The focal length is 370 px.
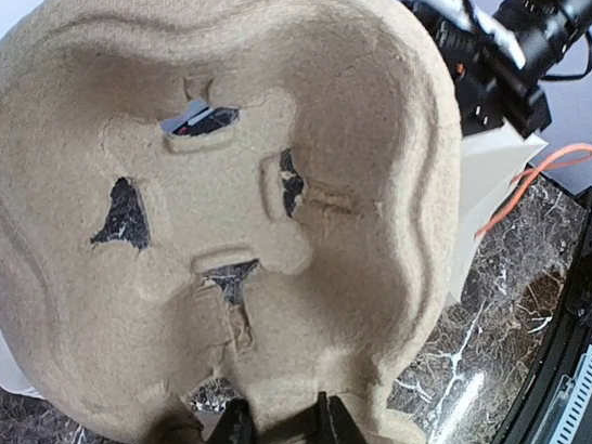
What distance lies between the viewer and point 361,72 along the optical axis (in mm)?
73

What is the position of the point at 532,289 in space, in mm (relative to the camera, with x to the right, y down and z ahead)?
(373, 107, 499)

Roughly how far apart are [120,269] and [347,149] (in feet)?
0.22

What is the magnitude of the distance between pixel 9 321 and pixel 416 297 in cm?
9.3

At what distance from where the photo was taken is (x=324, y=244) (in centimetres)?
10.3

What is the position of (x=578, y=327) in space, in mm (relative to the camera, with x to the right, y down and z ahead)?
(452, 169, 460)

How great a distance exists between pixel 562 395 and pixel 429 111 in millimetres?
564

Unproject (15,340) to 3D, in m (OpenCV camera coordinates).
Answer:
(-0.063, 0.027, 0.064)

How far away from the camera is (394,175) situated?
0.08 m

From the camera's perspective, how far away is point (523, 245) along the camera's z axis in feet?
1.77

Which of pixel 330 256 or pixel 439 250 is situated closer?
pixel 439 250

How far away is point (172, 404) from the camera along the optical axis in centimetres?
8.7

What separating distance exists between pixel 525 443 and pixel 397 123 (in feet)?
1.75

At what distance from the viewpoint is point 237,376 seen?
3.35 inches

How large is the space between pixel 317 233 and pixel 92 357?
0.07 m

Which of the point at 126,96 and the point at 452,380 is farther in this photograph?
the point at 452,380

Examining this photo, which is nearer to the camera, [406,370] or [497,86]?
[497,86]

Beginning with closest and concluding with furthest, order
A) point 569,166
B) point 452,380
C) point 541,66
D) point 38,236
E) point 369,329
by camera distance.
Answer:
point 38,236
point 369,329
point 541,66
point 452,380
point 569,166

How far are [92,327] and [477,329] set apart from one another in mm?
512

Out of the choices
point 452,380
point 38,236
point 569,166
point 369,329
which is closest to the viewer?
point 38,236

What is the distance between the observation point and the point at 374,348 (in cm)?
9.0

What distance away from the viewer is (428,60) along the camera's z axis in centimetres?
6.5

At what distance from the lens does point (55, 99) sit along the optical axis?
64mm
